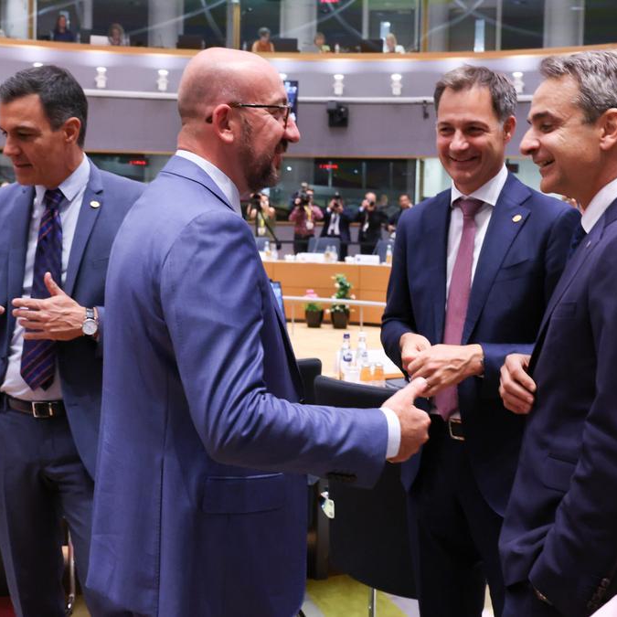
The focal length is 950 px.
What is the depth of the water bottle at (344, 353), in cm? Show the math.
Endpoints: (347, 332), (344, 379)
True size ≈ 27.5 cm
Apparent size = sqrt((347 - 344)^2 + (379 - 332)^2) = 47 px
Distance = focal length * true size / apparent size = 950 * 27.5 / 47 = 555.9 cm
